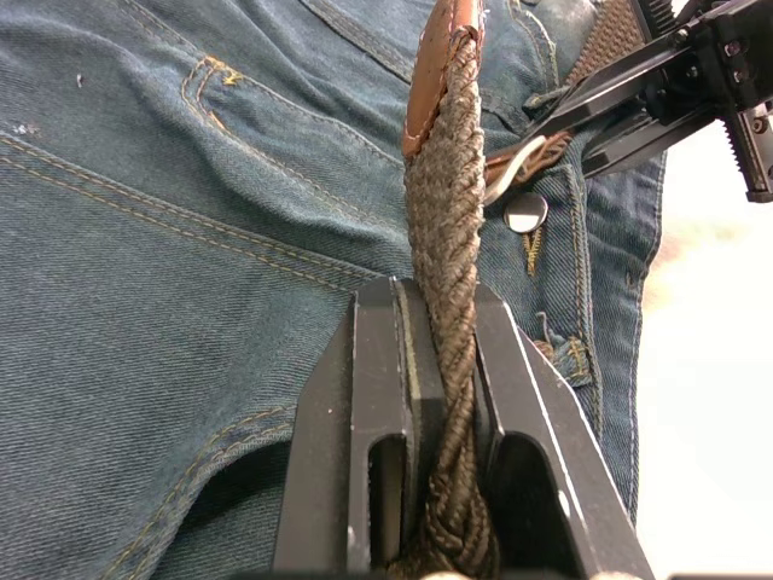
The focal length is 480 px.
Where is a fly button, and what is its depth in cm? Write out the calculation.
Pixel: (526, 214)
Edges: (504, 213), (547, 213)
Apparent size = 547 − 504 = 43 px
True size ≈ 1.8 cm
Distance from the camera = focal length × true size / apparent size = 480 × 1.8 / 43 = 20.1 cm
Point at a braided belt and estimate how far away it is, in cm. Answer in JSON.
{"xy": [446, 231], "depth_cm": 7.1}
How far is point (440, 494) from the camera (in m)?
0.061
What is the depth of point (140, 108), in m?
0.190
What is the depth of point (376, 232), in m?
0.187
